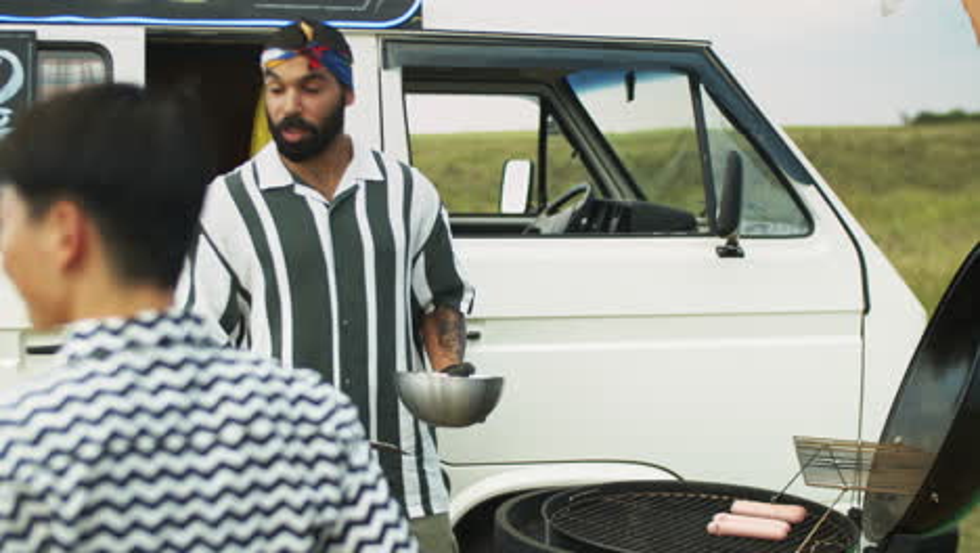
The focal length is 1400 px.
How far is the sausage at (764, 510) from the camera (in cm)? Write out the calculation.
Endpoints: (733, 503), (806, 516)
Real size: about 18.6 cm
Size in pixels = sqrt((806 - 733)^2 + (516 - 503)^2) = 74 px
Depth = focal length * real size / size in pixels = 1400 * 18.6 / 74 = 351.9 cm
